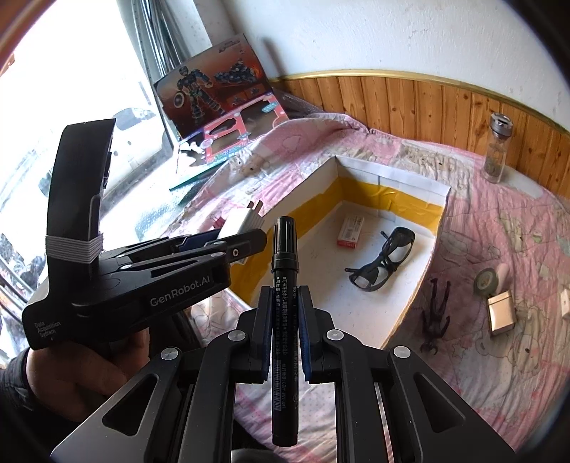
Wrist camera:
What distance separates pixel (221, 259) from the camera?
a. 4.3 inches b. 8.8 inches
a

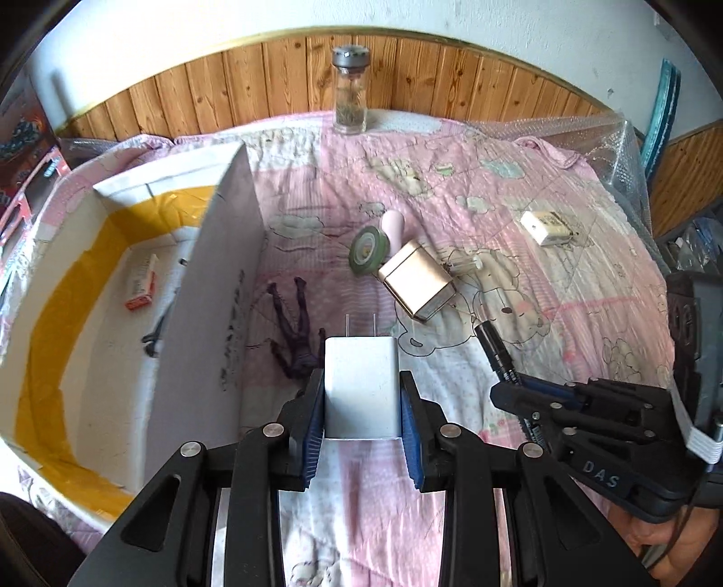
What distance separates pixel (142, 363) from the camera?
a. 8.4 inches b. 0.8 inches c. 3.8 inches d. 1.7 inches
a

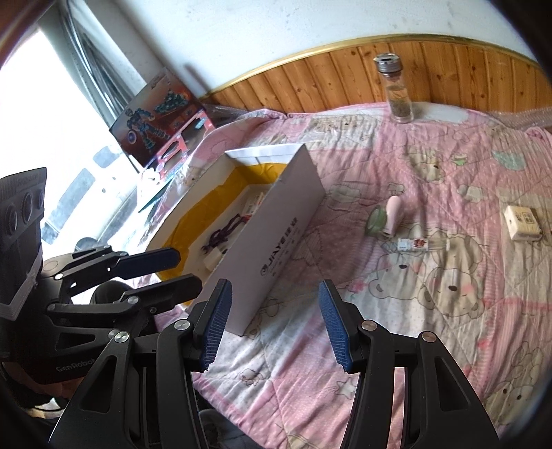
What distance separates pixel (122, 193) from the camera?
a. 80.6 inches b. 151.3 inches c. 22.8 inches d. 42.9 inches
b

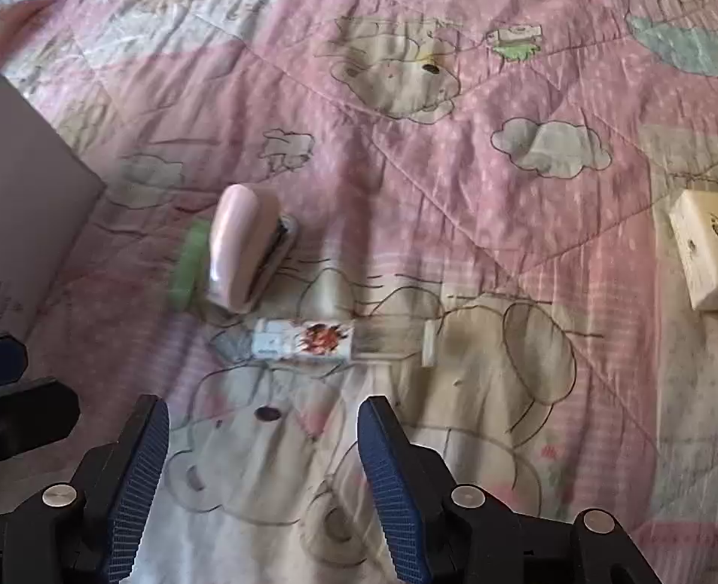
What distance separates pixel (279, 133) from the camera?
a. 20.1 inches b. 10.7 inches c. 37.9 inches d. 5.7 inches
b

